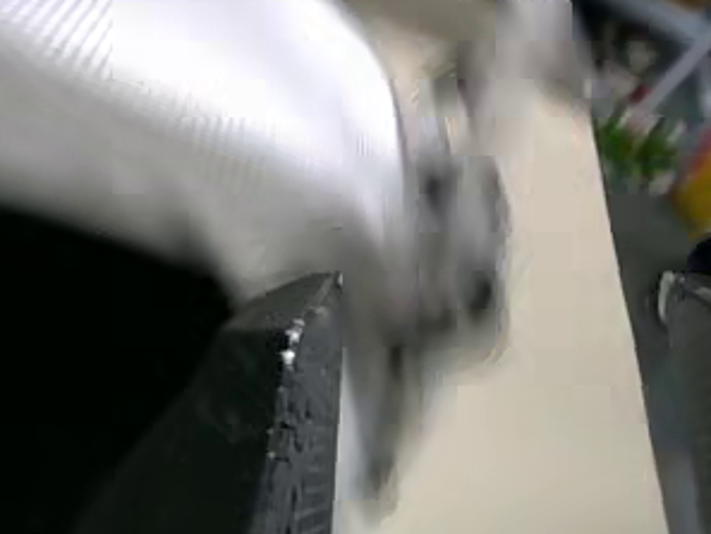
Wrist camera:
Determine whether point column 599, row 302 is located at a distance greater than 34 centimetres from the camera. No.
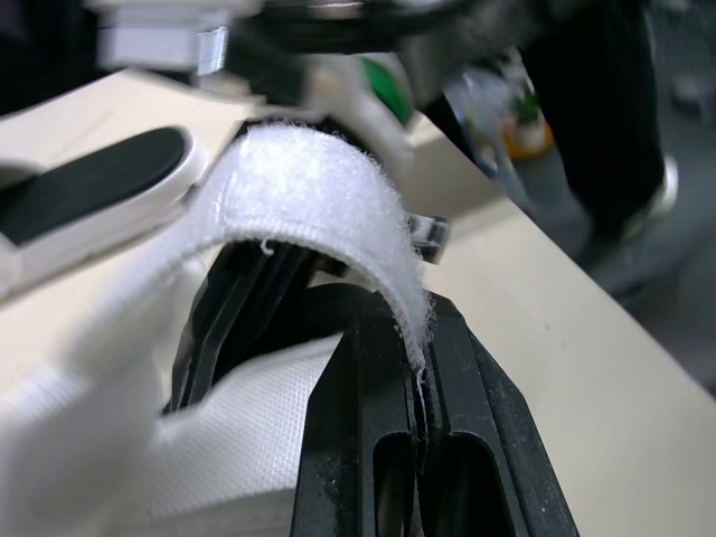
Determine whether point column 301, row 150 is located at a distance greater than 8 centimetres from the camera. No.
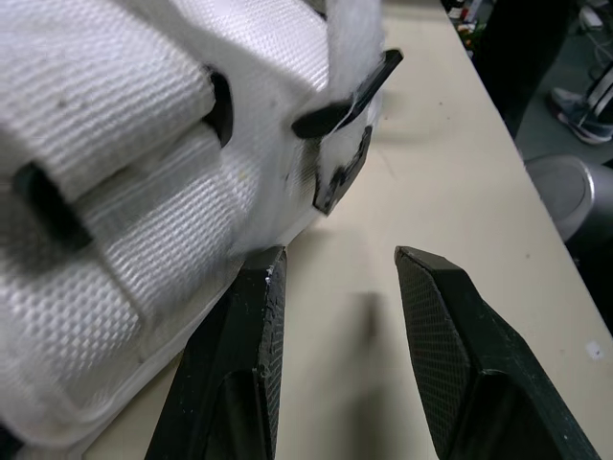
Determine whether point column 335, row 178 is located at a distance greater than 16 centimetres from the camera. No.
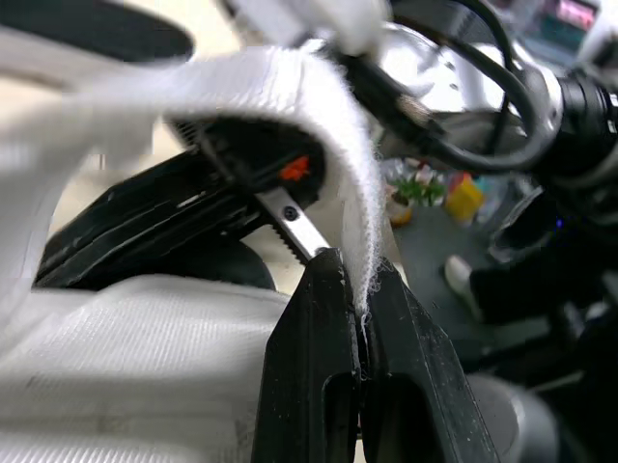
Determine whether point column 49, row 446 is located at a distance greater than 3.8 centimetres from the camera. Yes.
